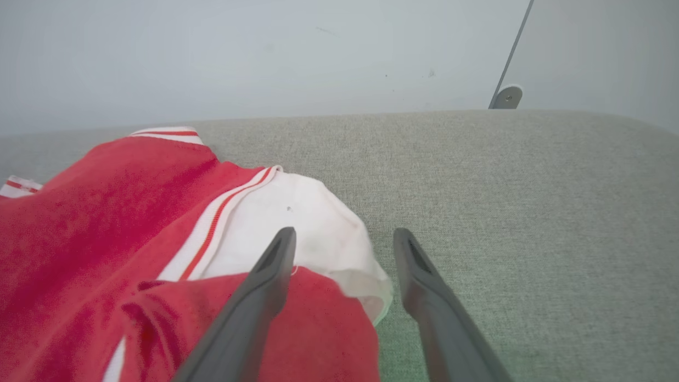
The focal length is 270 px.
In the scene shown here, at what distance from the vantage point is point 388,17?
0.32m

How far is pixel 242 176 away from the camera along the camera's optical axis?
0.615 feet

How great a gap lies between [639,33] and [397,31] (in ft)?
1.23

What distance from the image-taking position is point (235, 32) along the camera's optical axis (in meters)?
0.34

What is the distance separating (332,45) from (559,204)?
0.987 ft

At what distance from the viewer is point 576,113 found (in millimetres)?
255

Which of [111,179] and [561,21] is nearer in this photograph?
[111,179]

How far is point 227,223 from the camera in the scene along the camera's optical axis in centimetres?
15.2

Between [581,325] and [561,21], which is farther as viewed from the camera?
[561,21]

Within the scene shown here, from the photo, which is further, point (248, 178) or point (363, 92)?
point (363, 92)

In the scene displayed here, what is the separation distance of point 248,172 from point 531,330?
18.7 centimetres

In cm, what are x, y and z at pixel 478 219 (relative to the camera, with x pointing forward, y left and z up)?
(17.1, -8.7, -1.8)

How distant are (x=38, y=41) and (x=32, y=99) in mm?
122

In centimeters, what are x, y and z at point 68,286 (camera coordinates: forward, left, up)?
(13.1, 13.5, -4.8)

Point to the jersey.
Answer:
(100,221)

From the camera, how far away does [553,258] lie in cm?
15.4

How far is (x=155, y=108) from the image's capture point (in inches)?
16.79

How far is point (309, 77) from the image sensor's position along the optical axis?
15.05 inches
